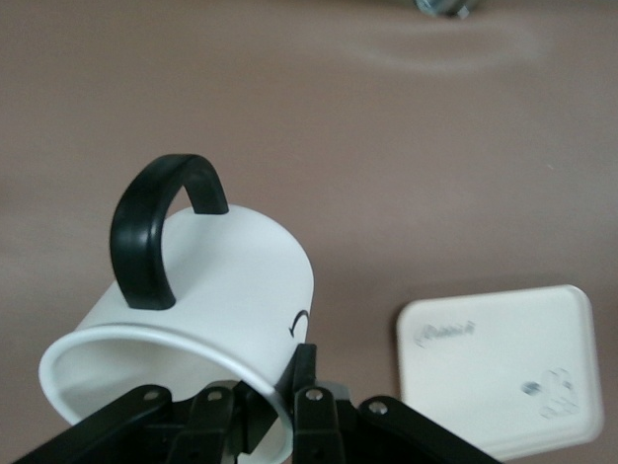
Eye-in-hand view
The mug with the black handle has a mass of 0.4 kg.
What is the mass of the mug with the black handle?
0.4 kg
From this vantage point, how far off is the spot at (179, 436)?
Around 9.1 centimetres.
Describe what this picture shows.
A black gripper is at the rim of a tilted white mug with a black handle, with a flat white rounded rectangular object beside it on a brownish surface.
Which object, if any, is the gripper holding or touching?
The rim of a white mug
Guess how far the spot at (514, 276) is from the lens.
Close to 54.2 centimetres.
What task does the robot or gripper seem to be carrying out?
It seems to be picking up or moving a white mug with a black handle.
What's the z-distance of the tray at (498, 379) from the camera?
That's 51.8 centimetres.
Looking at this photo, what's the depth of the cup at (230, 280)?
About 13.9 centimetres.
